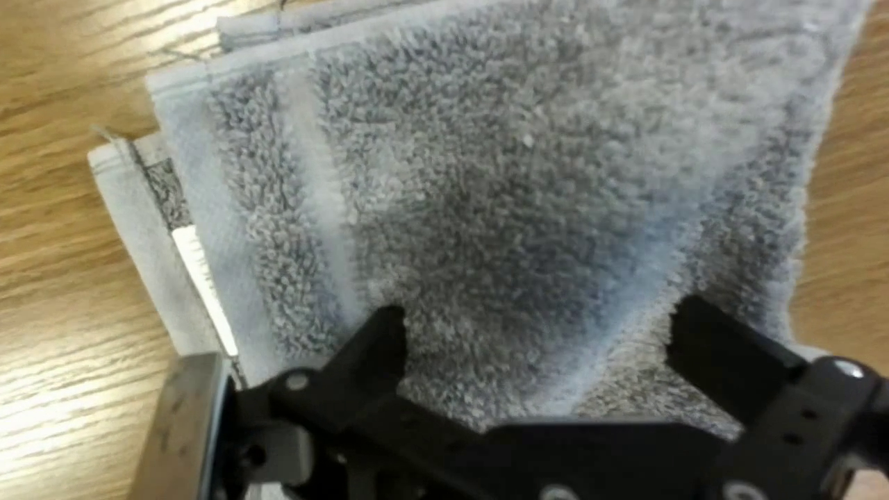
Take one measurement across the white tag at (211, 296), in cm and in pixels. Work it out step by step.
Physical size ~ 4.2 cm
Endpoints: (182, 227), (236, 356)
Apparent size = sqrt((236 - 182)**2 + (356 - 227)**2) = 140 px
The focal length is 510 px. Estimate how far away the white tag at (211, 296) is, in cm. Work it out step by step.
Distance from the camera = focal length * physical size / apparent size = 510 * 4.2 / 140 = 15.3 cm
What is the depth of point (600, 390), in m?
0.161
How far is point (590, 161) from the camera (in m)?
0.138
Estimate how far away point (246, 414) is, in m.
0.100
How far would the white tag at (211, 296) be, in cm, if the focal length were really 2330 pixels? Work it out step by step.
Distance from the camera = focal length * physical size / apparent size = 2330 * 4.2 / 140 = 69.9 cm
